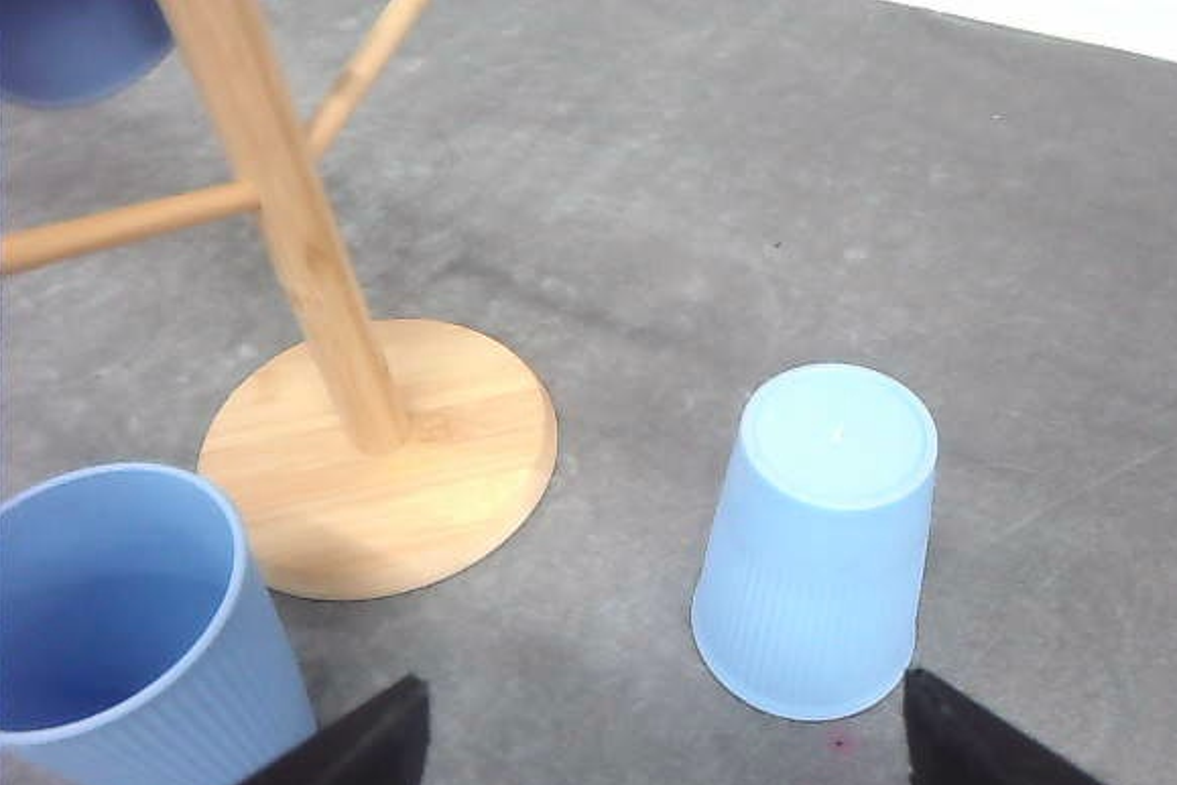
grip width for the upturned cup at x=816, y=544:
0.069 m.
the upright cup at x=127, y=635 distance to camera:
0.299 m.
the upturned cup at x=816, y=544 → the upright cup at x=127, y=635 length:
0.222 m.
